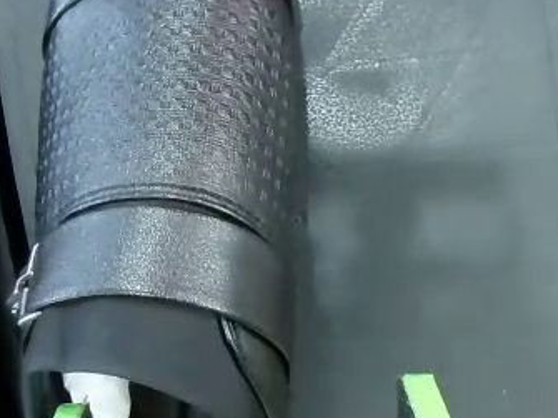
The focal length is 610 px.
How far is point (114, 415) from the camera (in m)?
0.165
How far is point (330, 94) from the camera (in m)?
0.200
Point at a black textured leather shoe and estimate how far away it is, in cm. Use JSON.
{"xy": [172, 184], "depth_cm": 13.8}
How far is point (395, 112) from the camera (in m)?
0.197
